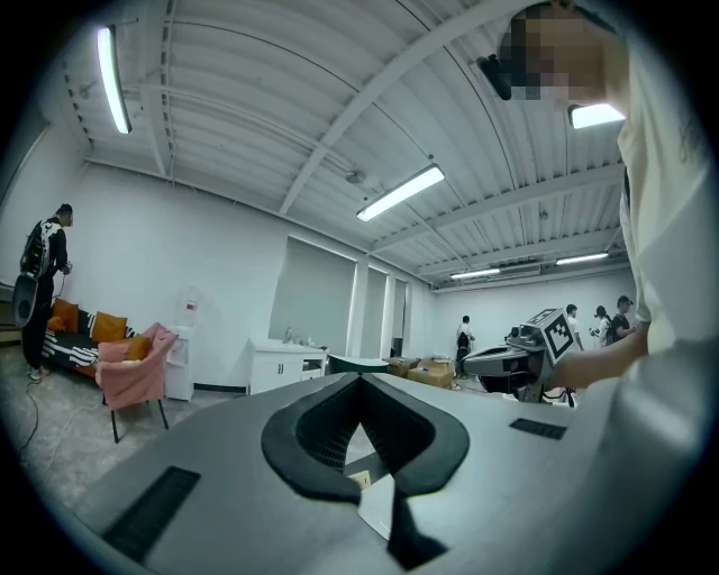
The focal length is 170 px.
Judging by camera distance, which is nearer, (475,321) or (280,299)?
(280,299)

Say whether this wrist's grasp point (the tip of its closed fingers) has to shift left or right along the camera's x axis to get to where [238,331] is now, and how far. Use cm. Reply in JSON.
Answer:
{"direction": "left", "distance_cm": 171.9}

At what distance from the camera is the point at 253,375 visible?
1.69 meters

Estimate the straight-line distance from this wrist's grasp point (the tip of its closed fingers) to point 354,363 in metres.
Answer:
2.65

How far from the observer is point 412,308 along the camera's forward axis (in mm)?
4587

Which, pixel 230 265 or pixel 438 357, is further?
pixel 438 357

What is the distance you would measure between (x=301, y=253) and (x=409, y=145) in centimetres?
229.7

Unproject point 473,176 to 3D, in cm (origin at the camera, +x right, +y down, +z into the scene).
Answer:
(134.1, -130.9, 154.9)

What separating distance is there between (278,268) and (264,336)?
42.28 inches

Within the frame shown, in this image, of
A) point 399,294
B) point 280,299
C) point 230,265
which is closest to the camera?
point 230,265

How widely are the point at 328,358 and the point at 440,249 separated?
10.348 feet

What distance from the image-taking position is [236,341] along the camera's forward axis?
2020 millimetres

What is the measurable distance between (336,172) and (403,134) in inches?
35.66

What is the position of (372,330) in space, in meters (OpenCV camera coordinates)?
(0.298, 0.978, 3.774)

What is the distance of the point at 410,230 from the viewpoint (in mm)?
2810

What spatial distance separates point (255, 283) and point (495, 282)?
5340mm

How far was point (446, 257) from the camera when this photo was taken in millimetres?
3764

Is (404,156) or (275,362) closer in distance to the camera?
(404,156)

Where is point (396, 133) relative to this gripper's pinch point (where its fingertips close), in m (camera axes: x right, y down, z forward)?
(0.339, -1.525, 1.138)

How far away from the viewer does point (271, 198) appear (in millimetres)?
2307

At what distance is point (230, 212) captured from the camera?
210.9 centimetres

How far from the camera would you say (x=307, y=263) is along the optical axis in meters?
2.93

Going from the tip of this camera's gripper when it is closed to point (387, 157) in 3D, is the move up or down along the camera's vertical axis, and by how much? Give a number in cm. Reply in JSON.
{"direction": "up", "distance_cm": 146.2}

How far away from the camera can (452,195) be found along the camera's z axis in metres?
1.93

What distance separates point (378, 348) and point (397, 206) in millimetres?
3038

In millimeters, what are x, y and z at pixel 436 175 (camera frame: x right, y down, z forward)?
(721, -1053, 1330)

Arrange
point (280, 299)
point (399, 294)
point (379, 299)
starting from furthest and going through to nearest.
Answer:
1. point (399, 294)
2. point (379, 299)
3. point (280, 299)
